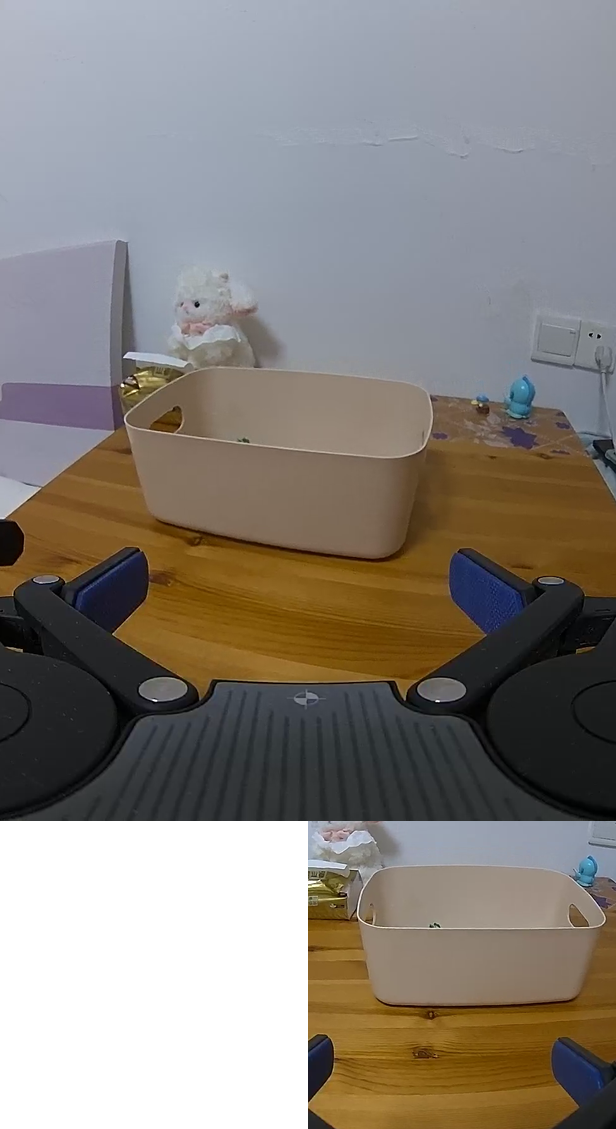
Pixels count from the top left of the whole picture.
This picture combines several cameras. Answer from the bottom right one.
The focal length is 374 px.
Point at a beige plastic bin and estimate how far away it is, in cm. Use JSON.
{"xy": [478, 950], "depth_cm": 40.3}
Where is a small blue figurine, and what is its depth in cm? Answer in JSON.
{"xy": [585, 869], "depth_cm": 82.7}
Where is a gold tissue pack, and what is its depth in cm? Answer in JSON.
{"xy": [315, 896], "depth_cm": 65.3}
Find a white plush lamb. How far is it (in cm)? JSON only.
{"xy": [347, 833], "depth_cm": 70.9}
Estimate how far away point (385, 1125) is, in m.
0.319
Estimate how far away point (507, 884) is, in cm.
58.2
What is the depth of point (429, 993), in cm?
44.3
